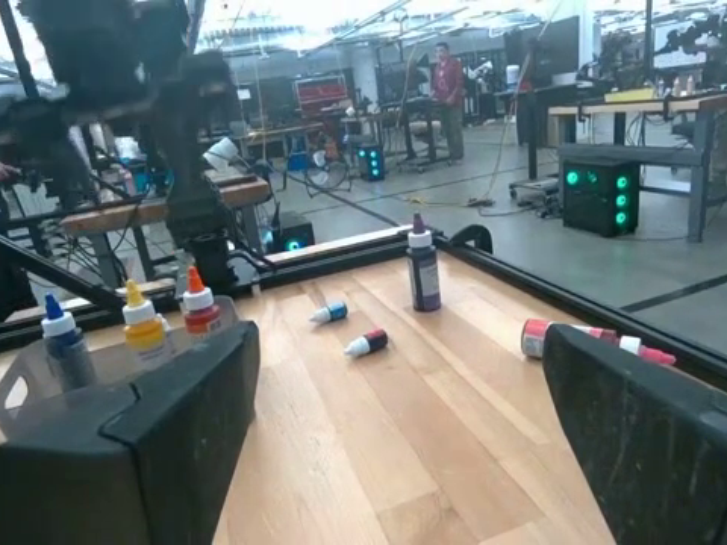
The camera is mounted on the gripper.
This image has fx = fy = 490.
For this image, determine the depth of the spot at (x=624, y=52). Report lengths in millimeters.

Somewhere near 2985 millimeters.

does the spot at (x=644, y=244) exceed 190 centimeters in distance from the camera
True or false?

True.

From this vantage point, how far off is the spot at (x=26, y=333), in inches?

27.1 inches, roughly.

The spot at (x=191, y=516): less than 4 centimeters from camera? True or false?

False.

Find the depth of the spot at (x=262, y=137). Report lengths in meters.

Somewhere near 4.392 meters.

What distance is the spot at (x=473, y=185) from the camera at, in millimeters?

Looks like 4177 millimeters.

